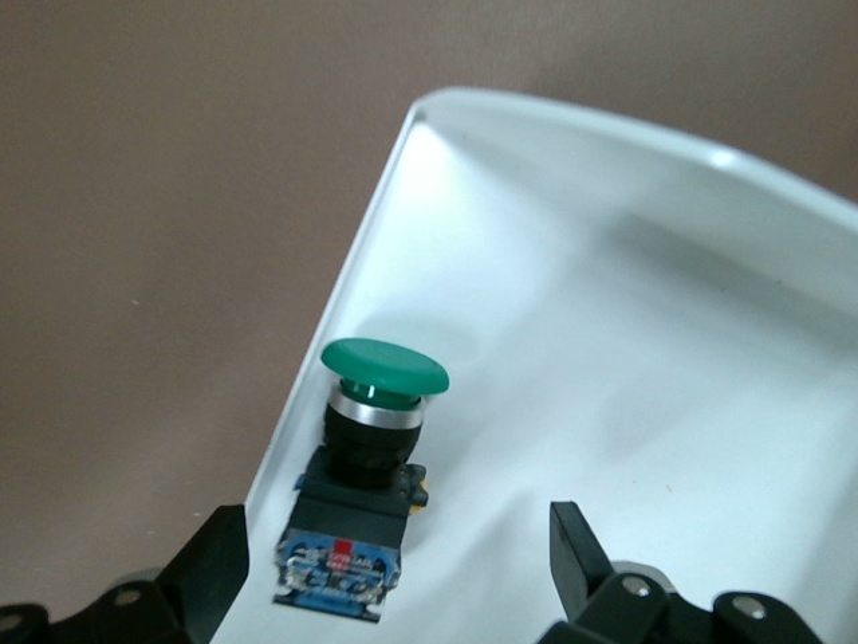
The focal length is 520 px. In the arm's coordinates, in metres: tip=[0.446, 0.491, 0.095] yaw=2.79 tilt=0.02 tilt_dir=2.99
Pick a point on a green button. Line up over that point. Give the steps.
Green button: at (369, 464)
Where the gripper would land: (397, 513)
Offset right in the image ≈ -0.008 m
Offset up in the image ≈ 0.018 m
Image right, in the arm's axes = (cos(yaw), sin(yaw)) = (cos(2.79), sin(2.79)) = (-0.939, 0.344)
Image up, in the arm's axes = (-sin(yaw), cos(yaw)) = (-0.344, -0.939)
Move = offset right × image right + offset up × image up = -0.008 × (-0.939, 0.344) + 0.018 × (-0.344, -0.939) = (0.001, -0.020) m
New position = tip + move = (0.446, 0.491) + (0.001, -0.020) = (0.447, 0.471) m
Distance to move = √(0.001² + (-0.020)²) = 0.02002 m
Lined up already (within 0.02 m)? 0.02002 ≥ 0.02, so no
